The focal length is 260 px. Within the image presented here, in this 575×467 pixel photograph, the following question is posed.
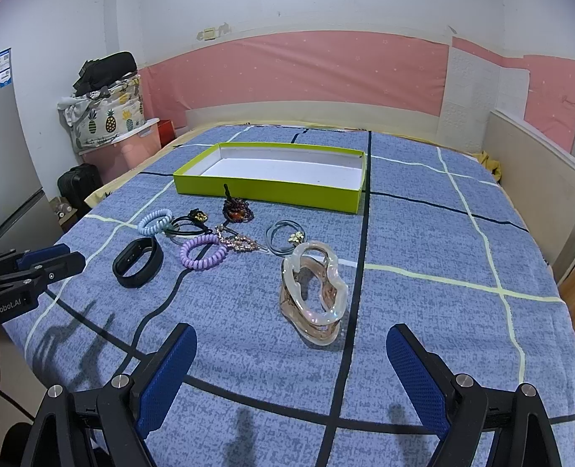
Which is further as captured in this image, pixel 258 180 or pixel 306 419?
pixel 258 180

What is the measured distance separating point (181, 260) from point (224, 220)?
8.6cm

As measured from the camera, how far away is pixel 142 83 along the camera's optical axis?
1565 mm

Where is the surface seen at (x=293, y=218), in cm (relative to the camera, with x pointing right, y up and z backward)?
(0.7, 1.8, -31.4)

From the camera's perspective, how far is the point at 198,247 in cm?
27.6

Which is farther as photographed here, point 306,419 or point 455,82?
point 455,82

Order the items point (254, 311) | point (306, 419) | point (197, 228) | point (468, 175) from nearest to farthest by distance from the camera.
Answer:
1. point (306, 419)
2. point (254, 311)
3. point (197, 228)
4. point (468, 175)

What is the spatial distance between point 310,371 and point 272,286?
90 mm

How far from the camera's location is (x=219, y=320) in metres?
0.20

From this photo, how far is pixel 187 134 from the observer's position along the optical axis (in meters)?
1.59

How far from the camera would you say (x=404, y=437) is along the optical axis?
0.11 m

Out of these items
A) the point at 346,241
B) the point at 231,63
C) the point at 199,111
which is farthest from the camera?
the point at 199,111

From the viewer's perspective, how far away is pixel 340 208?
32.4 centimetres

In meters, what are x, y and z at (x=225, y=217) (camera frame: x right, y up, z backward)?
(-0.077, 0.020, -0.318)

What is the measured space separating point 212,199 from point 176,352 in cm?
29.8

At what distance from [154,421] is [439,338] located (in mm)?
207

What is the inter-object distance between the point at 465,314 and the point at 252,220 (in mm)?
258

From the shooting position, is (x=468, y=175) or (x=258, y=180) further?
(x=468, y=175)

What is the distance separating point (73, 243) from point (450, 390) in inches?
17.69

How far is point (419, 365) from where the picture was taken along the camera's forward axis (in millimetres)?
74

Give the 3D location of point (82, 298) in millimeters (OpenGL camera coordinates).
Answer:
(-227, -65, -213)

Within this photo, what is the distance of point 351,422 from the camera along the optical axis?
0.419ft

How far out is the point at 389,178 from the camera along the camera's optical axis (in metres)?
0.40
